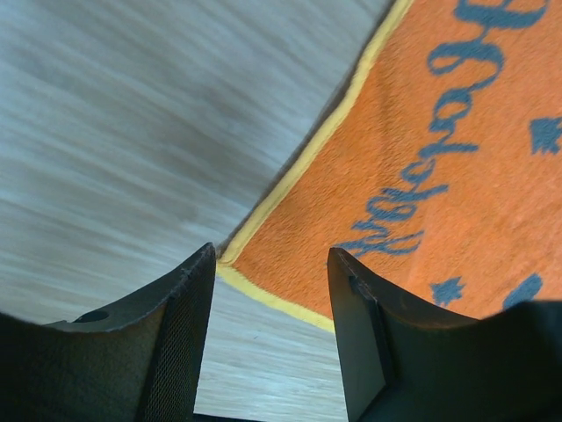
- Of point <271, 127> and point <144, 55>, which lies nearer to the camera?
[a] point <144, 55> [b] point <271, 127>
- a
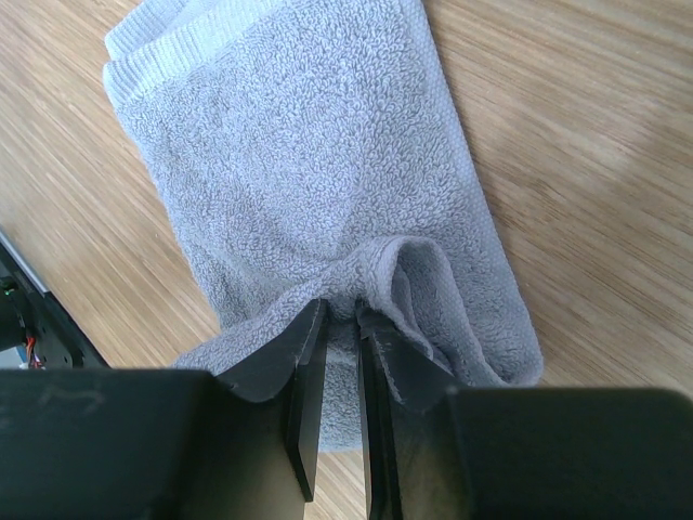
- Of point <130, 30> and point <395, 293>, which lies nearer to the camera?
[a] point <395, 293> [b] point <130, 30>
- a
